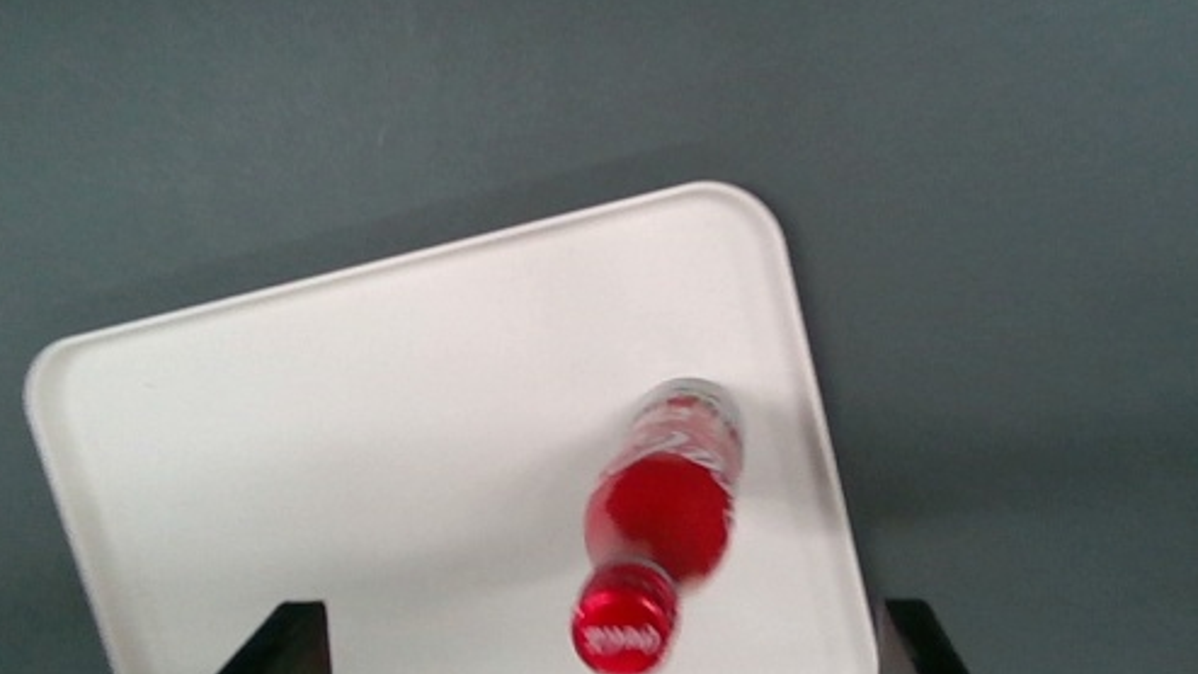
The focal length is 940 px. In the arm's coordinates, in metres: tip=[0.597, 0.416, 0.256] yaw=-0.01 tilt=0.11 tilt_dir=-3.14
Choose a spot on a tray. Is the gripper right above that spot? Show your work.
Tray: pixel (355, 466)
Going straight down, the gripper lands at: (698, 340)
Offset right in the picture: about -0.162 m
Offset up in the picture: about -0.061 m
Picture right, in the arm's axes = (cos(yaw), sin(yaw)) = (cos(-0.01), sin(-0.01)) = (1.000, -0.010)
Picture up, in the arm's axes = (-sin(yaw), cos(yaw)) = (0.010, 1.000)
Move = offset right * picture right + offset up * picture up = -0.162 * (1.000, -0.010) + (-0.061) * (0.010, 1.000) = (-0.163, -0.059) m
Target = tip + move = (0.597, 0.416) + (-0.163, -0.059) = (0.434, 0.357) m
Length of the move = sqrt((-0.163)^2 + (-0.059)^2) = 0.173 m
Lined up (within 0.02 m)? 0.173 >= 0.02, so no
